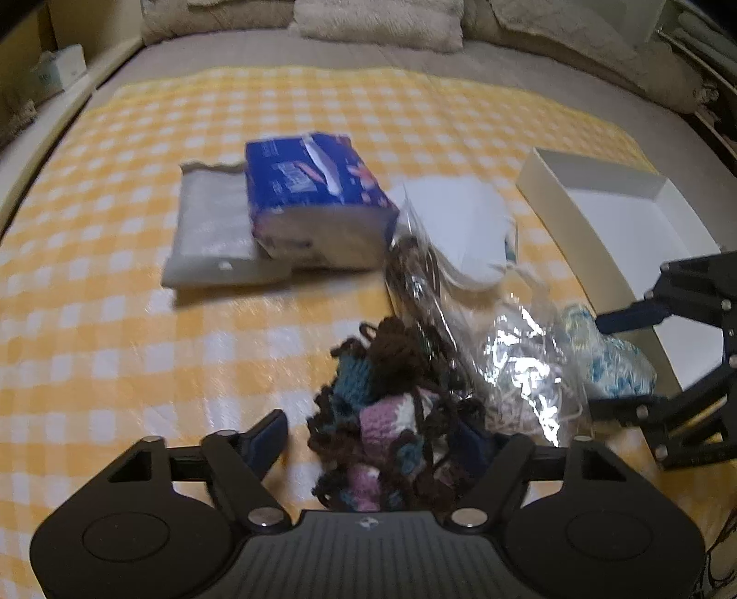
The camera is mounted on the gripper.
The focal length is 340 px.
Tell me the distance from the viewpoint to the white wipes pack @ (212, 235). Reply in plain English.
That's 0.192 metres.
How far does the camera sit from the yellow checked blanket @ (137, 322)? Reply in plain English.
It's roughly 0.180 metres from the lens.
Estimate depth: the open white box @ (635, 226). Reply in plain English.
0.320 metres from the camera.
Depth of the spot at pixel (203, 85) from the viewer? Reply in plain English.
I'd say 0.332 metres.
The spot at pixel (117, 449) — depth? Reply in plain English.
The depth is 0.143 metres.
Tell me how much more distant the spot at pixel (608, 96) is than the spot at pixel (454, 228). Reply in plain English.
That's about 0.356 metres.
